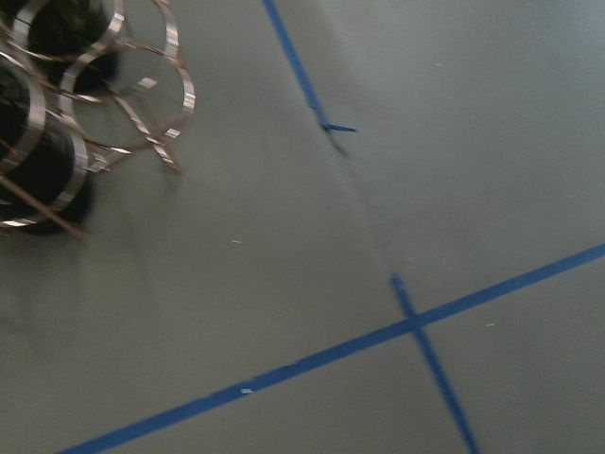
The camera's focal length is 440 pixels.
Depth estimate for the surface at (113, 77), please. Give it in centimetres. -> Around 43.0 cm.
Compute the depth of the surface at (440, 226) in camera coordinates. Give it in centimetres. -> Estimated at 38.7 cm.
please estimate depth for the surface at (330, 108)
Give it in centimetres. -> About 42.3 cm from the camera.
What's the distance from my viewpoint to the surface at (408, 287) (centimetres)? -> The depth is 37.1 cm.
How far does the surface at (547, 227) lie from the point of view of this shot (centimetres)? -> Somewhere near 39.1 cm.
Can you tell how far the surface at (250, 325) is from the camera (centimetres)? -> Roughly 36.2 cm from the viewpoint.
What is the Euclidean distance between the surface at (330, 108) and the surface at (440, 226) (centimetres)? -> The distance is about 15.3 cm.
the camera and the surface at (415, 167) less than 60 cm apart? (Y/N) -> Y
